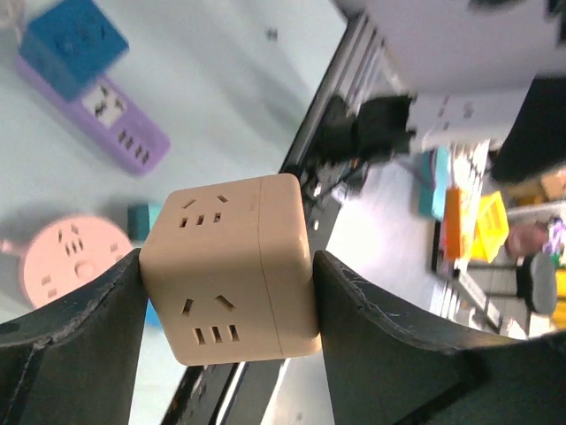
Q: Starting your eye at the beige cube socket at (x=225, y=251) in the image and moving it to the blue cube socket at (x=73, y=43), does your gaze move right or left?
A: left
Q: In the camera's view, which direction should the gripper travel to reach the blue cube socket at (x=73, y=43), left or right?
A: left
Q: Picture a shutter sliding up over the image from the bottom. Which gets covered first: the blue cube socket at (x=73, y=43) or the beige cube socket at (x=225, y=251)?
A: the beige cube socket
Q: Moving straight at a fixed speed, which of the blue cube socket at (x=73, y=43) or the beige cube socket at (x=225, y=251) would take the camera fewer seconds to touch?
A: the beige cube socket
